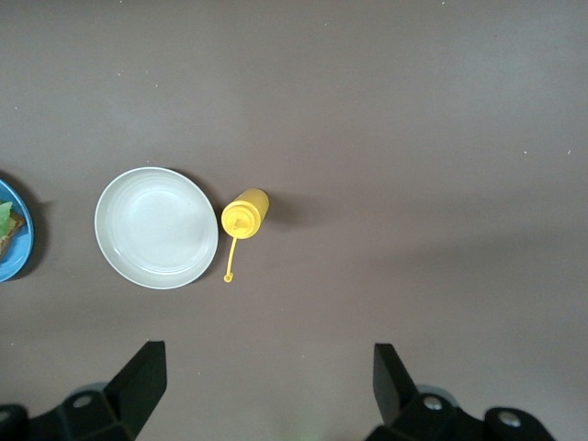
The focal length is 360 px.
Estimate, in the real 3D scene, the distance from the spot at pixel (207, 216) to the spot at pixel (301, 69). Answer in inches. Number only. 10.5
Say the depth of the spot at pixel (88, 194). Answer in inches. Number only. 22.7
What's the distance to the spot at pixel (207, 216) from the camera position? Answer in inches. Number only. 22.2
How far off is the spot at pixel (301, 69) from whoever took this picture? Answer in inches. Number only. 20.5
I need the actual distance from the spot at pixel (237, 400) to the spot at pixel (412, 155), not the on-screen one. Answer in inches. Number only. 20.8
Farther one, the spot at pixel (237, 400) or the spot at pixel (412, 155)? spot at pixel (237, 400)
